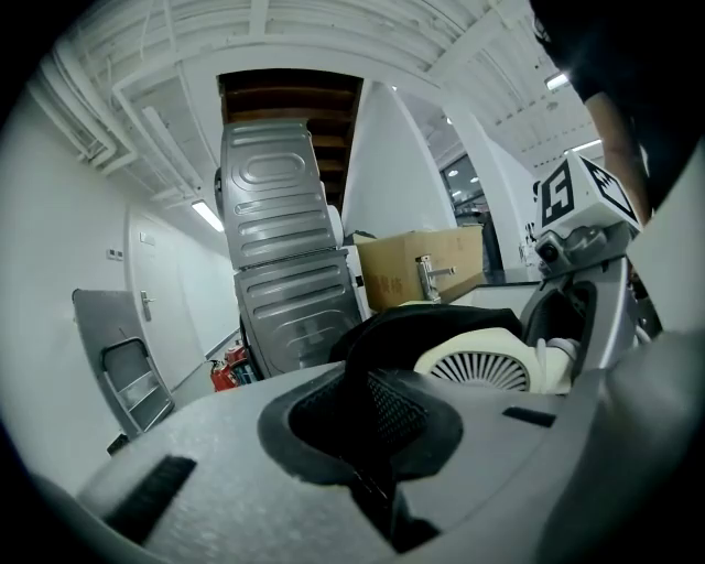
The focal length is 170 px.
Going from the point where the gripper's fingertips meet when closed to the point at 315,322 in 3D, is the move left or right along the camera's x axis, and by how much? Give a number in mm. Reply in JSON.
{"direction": "left", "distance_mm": 178}

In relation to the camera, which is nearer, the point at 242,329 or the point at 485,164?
the point at 242,329

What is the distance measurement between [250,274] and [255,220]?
236 mm

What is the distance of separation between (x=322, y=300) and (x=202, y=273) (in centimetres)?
309.6

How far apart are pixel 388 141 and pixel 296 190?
1.19 m

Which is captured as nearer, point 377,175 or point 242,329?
point 242,329

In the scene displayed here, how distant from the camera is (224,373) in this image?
0.69m

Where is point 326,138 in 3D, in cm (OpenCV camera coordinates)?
(-29.0, -154.5, 145.8)

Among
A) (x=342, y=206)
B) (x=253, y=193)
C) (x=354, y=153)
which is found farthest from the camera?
(x=342, y=206)

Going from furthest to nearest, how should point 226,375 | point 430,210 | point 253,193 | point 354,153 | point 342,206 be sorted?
point 342,206 → point 354,153 → point 430,210 → point 226,375 → point 253,193

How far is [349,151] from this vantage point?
1.60 m

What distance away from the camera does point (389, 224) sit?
163.4 centimetres

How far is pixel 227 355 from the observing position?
960mm

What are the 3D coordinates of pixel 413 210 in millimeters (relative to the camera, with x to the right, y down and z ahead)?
(510, -595, 1303)

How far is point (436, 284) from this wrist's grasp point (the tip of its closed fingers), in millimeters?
654

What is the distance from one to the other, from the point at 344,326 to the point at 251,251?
1.757ft

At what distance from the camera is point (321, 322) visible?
736 millimetres

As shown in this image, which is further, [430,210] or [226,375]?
[430,210]

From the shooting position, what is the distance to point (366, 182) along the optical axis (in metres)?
1.78

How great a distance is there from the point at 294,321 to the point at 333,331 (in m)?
0.18

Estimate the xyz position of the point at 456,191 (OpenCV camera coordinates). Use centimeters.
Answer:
(279.1, -243.8, 375.7)

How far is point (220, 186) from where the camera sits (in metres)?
0.59

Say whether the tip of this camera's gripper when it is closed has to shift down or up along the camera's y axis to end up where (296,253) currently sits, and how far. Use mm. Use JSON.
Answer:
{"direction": "up", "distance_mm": 173}

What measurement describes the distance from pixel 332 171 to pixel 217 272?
3092 millimetres

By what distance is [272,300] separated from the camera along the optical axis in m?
0.66

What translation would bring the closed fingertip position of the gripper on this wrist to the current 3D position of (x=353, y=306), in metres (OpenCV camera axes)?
(-0.010, 0.073, 0.691)

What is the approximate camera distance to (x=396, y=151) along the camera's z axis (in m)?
1.24
